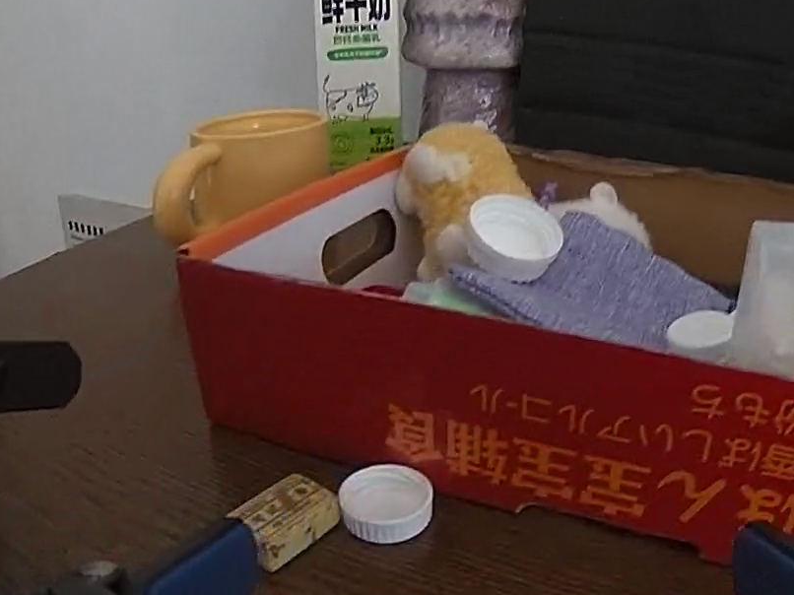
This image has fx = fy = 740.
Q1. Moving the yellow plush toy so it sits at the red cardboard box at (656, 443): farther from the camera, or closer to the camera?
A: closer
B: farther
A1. A

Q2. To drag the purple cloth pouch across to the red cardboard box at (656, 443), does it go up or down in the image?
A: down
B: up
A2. A

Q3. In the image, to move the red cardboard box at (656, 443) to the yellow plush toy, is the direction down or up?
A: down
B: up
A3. B

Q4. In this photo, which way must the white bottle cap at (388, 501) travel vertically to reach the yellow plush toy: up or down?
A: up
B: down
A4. A

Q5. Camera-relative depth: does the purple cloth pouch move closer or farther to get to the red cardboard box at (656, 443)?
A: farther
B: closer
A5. B

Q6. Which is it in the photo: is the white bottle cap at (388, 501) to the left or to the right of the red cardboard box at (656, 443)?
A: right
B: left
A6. B

